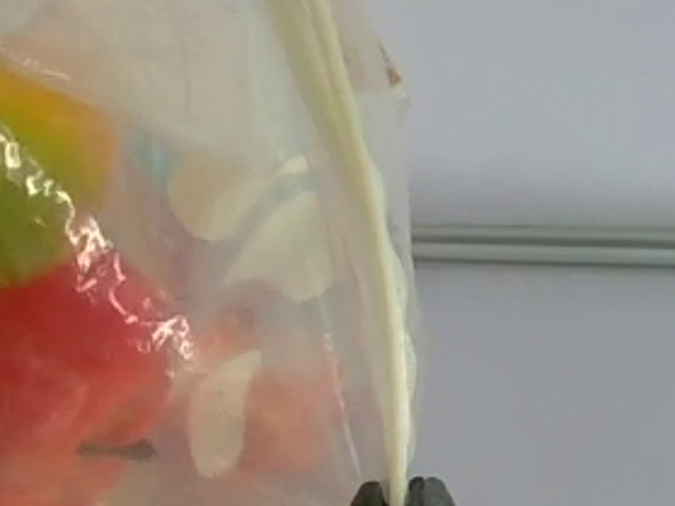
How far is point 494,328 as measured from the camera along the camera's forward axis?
3.069 feet

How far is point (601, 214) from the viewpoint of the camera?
90.7 centimetres

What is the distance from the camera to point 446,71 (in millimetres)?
781

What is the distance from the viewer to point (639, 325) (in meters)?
0.896

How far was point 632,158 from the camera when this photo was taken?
32.61 inches

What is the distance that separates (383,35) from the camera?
764 mm

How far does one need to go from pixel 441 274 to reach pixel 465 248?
36 millimetres

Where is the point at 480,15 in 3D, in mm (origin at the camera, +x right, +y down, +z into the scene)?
(98, -159, 724)

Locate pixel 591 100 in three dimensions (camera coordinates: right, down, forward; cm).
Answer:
(18.9, -11.1, 77.9)

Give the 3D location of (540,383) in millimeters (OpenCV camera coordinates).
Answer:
(177, 114, 895)

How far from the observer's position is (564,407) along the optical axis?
0.877 meters

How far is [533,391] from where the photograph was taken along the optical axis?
89.3 centimetres

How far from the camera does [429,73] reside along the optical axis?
78.9cm

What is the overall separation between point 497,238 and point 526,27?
0.267 m
